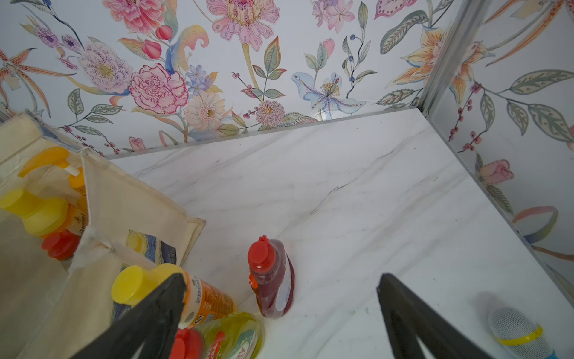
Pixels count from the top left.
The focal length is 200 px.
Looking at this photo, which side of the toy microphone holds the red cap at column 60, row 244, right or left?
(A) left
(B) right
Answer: (A) left
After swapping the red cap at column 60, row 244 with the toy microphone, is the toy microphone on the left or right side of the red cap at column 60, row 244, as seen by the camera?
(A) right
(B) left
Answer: (B) left
